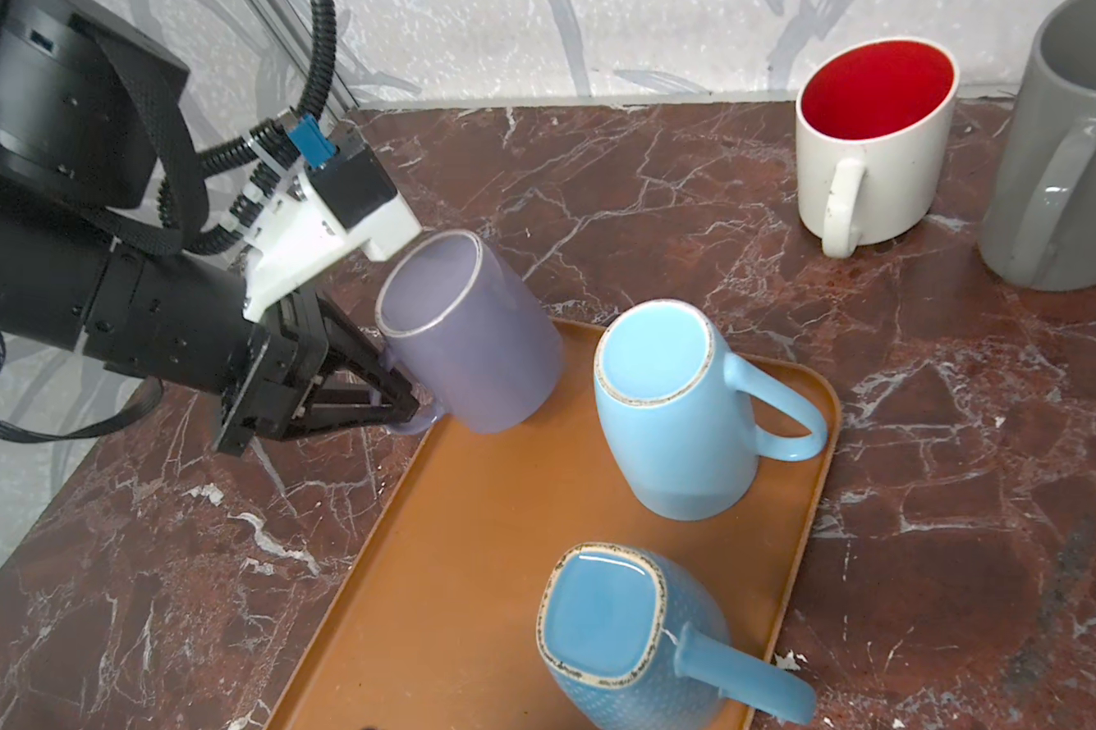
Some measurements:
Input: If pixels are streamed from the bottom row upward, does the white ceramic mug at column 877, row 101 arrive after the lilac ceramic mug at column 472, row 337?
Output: Yes.
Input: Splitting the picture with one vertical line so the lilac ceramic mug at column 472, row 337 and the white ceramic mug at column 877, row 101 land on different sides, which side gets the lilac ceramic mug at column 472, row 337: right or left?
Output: Left.
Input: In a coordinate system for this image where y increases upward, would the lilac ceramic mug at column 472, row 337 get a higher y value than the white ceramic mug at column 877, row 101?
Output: No.
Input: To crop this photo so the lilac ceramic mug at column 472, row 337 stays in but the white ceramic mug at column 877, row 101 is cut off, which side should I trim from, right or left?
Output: Right.
